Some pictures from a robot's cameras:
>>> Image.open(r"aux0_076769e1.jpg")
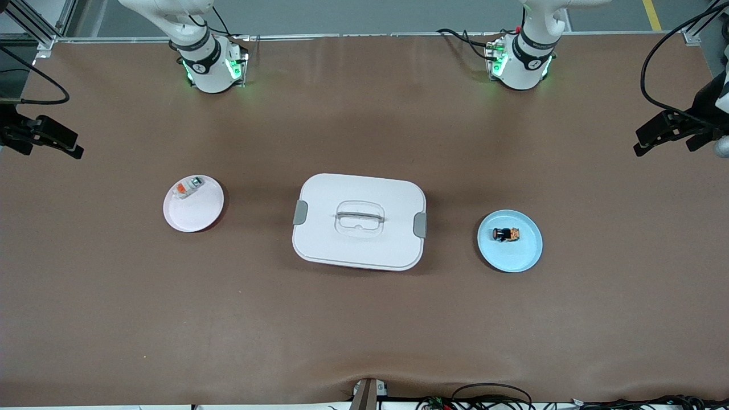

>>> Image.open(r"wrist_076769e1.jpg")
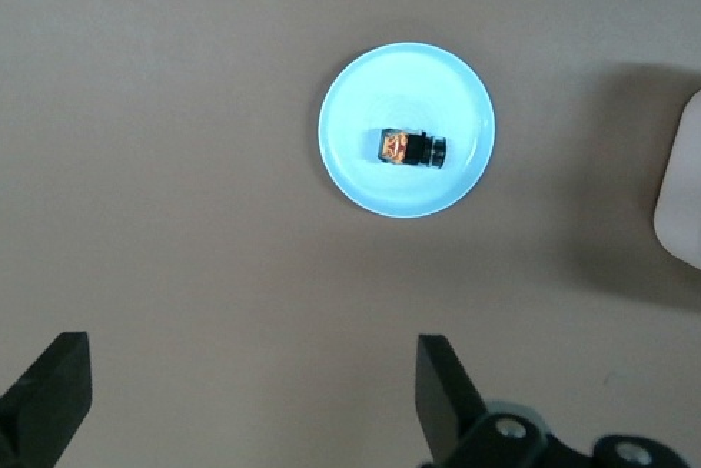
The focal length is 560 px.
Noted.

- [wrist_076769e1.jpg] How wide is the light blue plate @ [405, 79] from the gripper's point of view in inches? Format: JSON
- {"value_in": 7.3}
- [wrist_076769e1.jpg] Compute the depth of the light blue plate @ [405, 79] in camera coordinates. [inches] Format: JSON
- {"value_in": 23.4}
